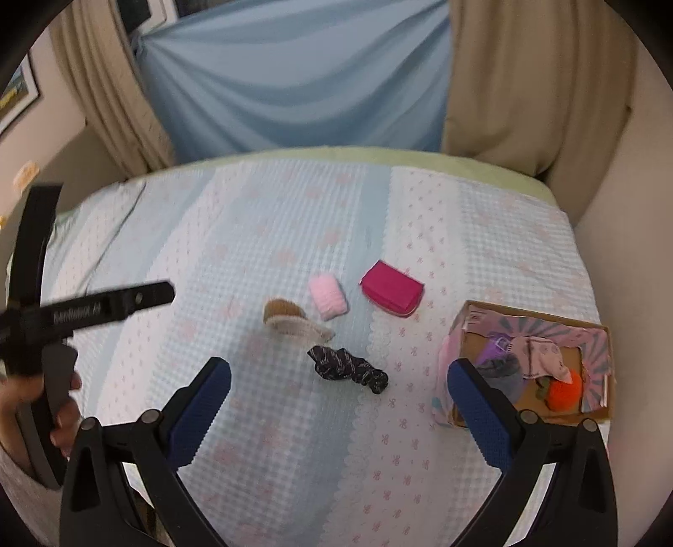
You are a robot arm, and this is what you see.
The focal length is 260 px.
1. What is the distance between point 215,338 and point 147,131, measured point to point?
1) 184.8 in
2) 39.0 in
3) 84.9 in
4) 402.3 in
2)
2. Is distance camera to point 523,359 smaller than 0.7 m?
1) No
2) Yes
2)
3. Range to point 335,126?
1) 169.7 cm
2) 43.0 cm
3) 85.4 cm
3)
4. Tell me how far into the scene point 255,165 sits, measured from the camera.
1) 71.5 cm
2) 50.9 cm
1)
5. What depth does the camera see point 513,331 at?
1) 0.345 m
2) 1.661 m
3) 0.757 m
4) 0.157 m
1)
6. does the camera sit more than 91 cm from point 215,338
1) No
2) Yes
1)
